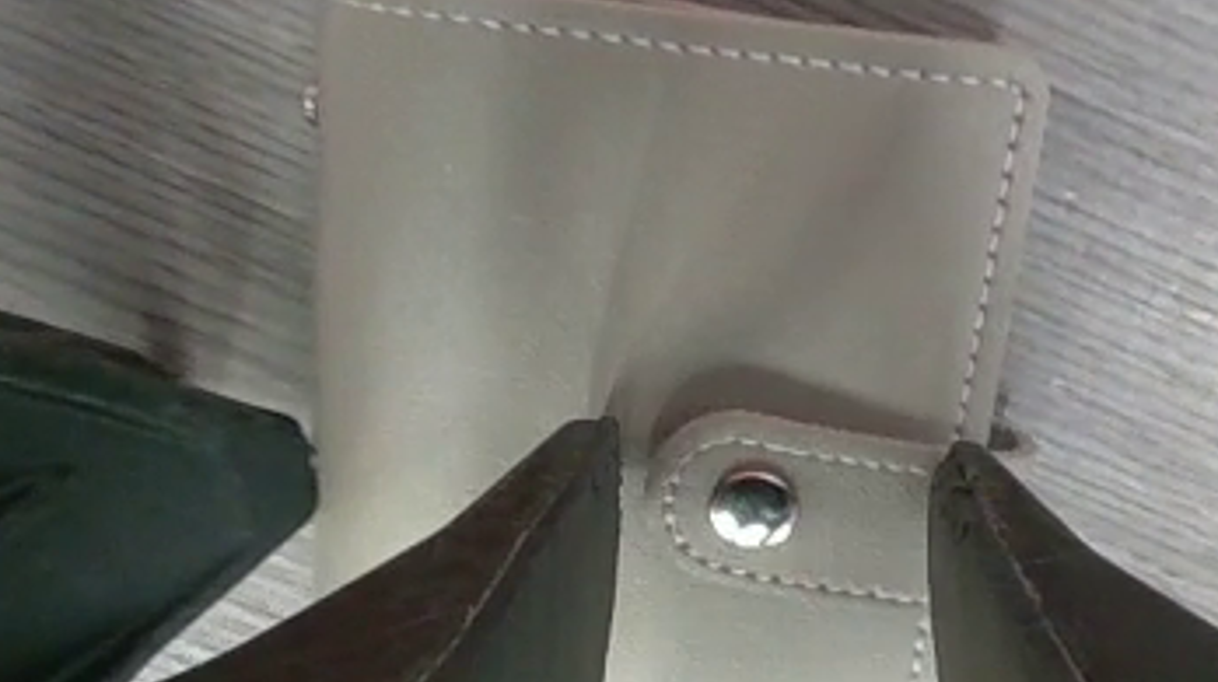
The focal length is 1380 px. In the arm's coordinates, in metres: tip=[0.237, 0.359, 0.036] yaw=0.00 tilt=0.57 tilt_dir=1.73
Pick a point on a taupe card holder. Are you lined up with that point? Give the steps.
Taupe card holder: pixel (722, 232)
Spot straight below the gripper: (768, 464)
Gap right in the picture: about -0.005 m
Gap up in the picture: about 0.025 m
Picture right, in the arm's axes = (cos(yaw), sin(yaw)) = (cos(0.00), sin(0.00)) = (1.000, 0.000)
Picture up, in the arm's axes = (-sin(yaw), cos(yaw)) = (0.000, 1.000)
Move = gap right * picture right + gap up * picture up = -0.005 * (1.000, 0.000) + 0.025 * (0.000, 1.000) = (-0.005, 0.025) m
Target = tip + move = (0.237, 0.359) + (-0.005, 0.025) = (0.232, 0.384) m
Length of the move = sqrt((-0.005)^2 + 0.025^2) = 0.025 m
Lined up (within 0.02 m)? 0.025 >= 0.02, so no
